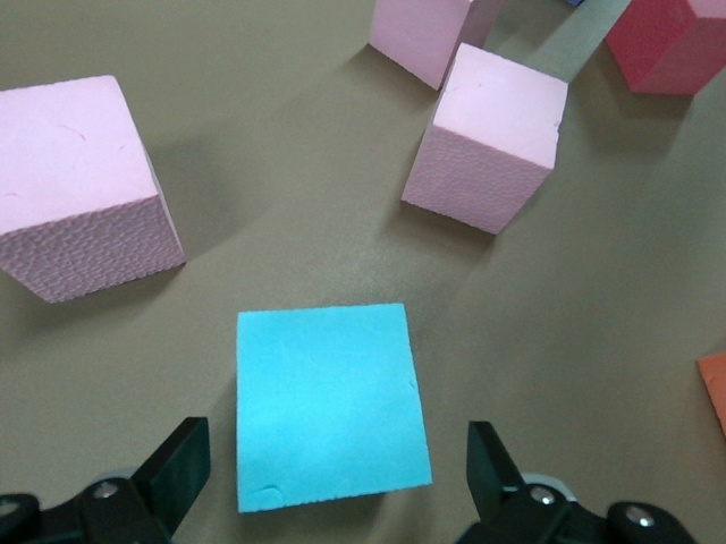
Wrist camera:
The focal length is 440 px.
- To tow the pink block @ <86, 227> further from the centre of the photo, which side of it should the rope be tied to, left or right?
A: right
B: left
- B
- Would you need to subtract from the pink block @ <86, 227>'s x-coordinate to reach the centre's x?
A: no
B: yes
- A
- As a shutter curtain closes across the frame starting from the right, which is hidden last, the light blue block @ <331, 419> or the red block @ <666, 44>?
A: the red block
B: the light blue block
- B
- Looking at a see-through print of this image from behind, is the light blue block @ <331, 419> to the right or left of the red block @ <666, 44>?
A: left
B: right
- B
